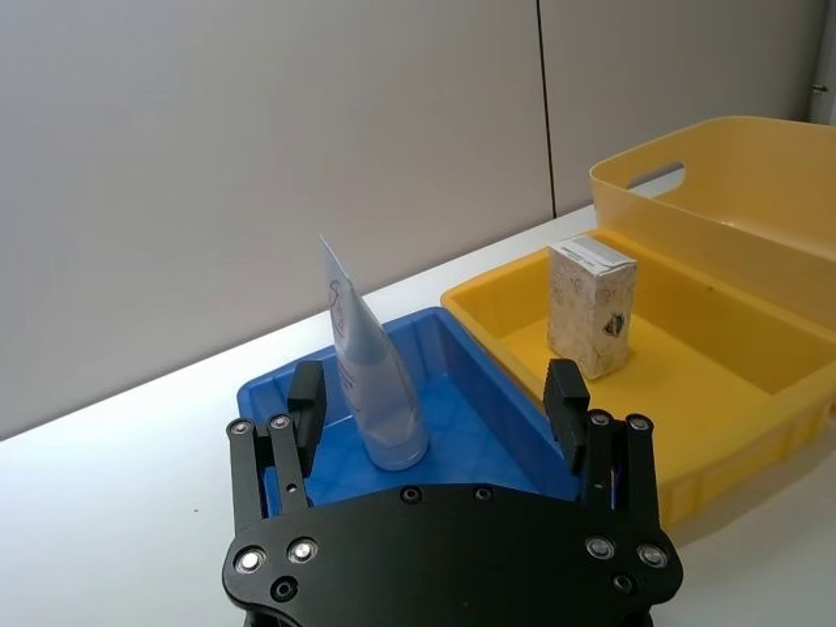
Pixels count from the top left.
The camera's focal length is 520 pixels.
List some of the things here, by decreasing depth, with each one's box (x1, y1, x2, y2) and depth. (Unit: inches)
yellow plastic tray: [590, 118, 836, 329], 20.8 in
blue plastic tray: [238, 308, 577, 504], 15.6 in
yellow plastic tray: [442, 231, 836, 524], 15.1 in
small beige box: [547, 235, 637, 379], 14.5 in
clear plastic tube: [321, 239, 428, 470], 13.1 in

